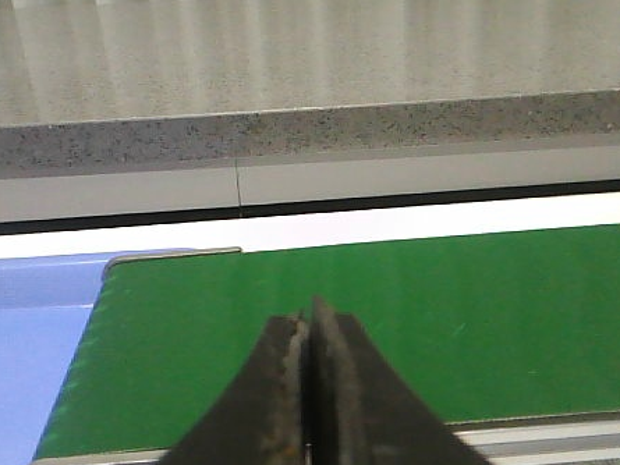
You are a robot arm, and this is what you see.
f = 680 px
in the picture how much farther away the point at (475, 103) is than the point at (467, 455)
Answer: 481 millimeters
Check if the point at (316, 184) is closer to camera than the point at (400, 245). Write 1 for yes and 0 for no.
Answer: 0
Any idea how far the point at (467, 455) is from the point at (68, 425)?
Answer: 245 millimeters
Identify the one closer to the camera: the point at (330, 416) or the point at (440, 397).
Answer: The point at (330, 416)
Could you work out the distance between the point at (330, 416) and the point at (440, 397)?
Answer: 196 millimeters
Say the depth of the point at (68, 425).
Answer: 284 millimeters
